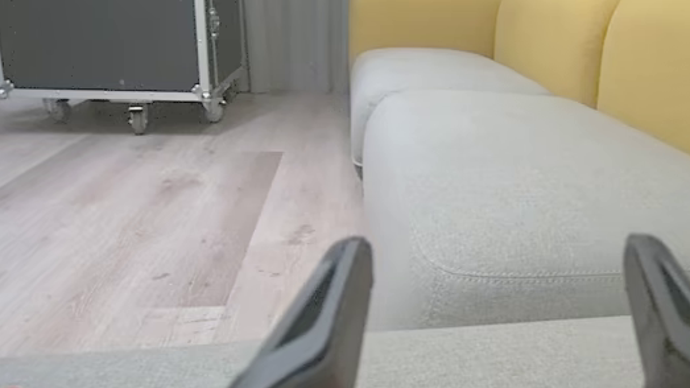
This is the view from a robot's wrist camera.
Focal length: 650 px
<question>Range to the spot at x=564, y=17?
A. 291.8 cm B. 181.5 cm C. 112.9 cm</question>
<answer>B. 181.5 cm</answer>
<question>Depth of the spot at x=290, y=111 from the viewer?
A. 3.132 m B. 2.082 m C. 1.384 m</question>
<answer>A. 3.132 m</answer>
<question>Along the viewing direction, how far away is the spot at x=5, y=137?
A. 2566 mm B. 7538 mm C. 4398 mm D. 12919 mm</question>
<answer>A. 2566 mm</answer>
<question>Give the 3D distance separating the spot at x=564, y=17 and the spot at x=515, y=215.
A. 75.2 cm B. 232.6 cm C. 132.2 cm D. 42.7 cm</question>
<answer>C. 132.2 cm</answer>
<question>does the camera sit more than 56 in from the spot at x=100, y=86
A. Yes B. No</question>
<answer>A. Yes</answer>
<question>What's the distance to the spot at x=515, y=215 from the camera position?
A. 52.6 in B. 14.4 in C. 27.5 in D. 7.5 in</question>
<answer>C. 27.5 in</answer>
